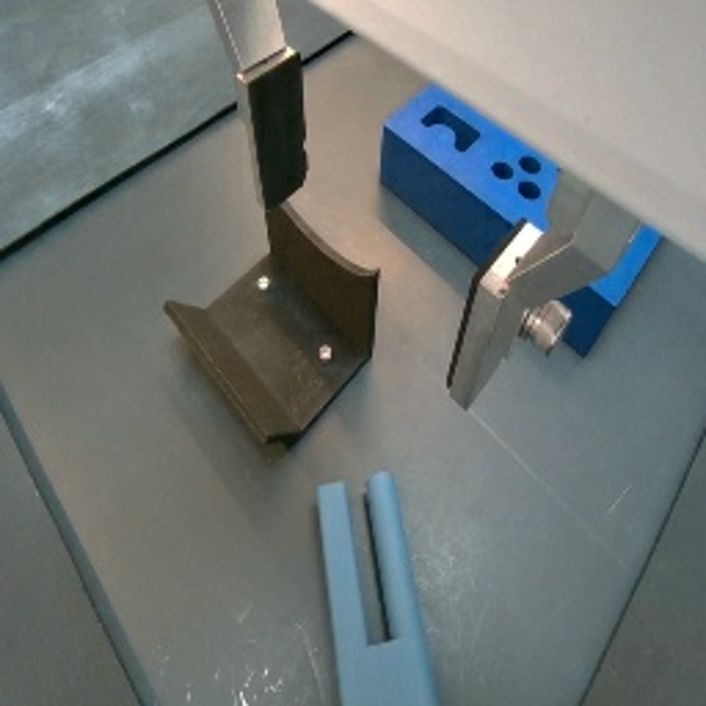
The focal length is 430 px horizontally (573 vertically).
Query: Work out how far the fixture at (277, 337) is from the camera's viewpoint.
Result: 34.4 centimetres.
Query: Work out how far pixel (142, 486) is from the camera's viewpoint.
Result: 29.8 centimetres.
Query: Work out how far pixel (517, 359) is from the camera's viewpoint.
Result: 34.5 centimetres.
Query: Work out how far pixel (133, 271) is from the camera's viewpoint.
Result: 38.4 centimetres.
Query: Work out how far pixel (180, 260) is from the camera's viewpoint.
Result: 39.0 centimetres.
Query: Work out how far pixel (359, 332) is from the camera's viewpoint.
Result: 33.1 centimetres.
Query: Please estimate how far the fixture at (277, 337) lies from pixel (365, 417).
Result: 8.6 centimetres.
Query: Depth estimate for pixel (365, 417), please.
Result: 32.2 centimetres.
